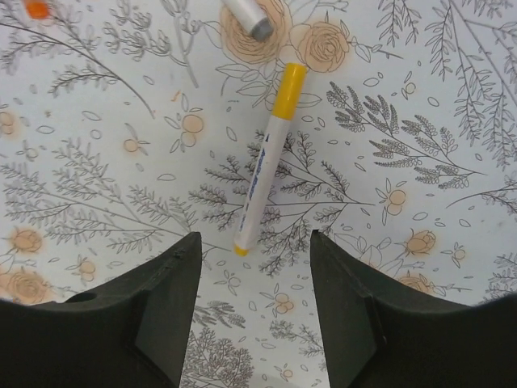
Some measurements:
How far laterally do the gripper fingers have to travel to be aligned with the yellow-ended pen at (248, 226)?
left: 5 mm

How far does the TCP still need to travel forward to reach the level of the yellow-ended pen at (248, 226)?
about 35 mm

